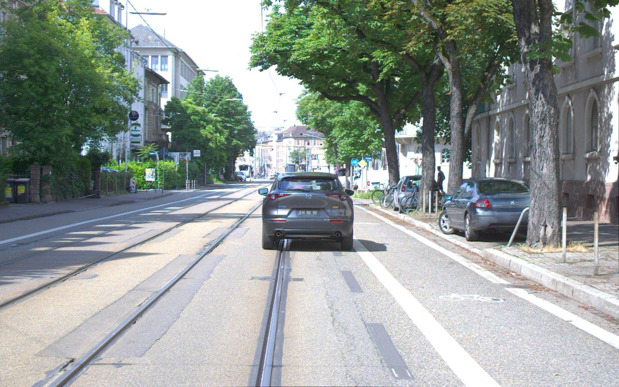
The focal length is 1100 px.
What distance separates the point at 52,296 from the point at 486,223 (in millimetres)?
13352

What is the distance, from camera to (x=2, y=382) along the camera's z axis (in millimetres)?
8045

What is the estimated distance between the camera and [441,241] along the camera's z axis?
25944 millimetres

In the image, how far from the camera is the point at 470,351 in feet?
32.4

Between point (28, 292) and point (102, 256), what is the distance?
228 inches

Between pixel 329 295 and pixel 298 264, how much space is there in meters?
4.83

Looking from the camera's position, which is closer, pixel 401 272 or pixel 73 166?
pixel 401 272

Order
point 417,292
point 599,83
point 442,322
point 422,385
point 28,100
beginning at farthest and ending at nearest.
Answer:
point 28,100
point 599,83
point 417,292
point 442,322
point 422,385

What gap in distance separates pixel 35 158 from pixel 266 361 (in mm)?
45984

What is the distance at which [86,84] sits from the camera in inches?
2067

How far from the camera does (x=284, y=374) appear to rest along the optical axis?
27.5 ft

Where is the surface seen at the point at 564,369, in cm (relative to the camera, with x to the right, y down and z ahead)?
(210, 146, 903)

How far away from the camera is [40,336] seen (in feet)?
33.6

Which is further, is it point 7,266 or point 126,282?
point 7,266

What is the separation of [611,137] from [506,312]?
2001cm

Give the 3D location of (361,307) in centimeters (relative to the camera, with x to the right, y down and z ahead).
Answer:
(62, 135, 1272)

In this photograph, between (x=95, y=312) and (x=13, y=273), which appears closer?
(x=95, y=312)

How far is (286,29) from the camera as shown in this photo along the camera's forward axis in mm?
50052

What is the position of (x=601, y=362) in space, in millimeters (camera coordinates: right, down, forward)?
(2533, 1477, 9508)

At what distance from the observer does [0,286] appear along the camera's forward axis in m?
14.6

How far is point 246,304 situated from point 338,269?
192 inches

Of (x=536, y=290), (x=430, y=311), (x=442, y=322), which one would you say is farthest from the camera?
(x=536, y=290)

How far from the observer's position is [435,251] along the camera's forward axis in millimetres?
22499
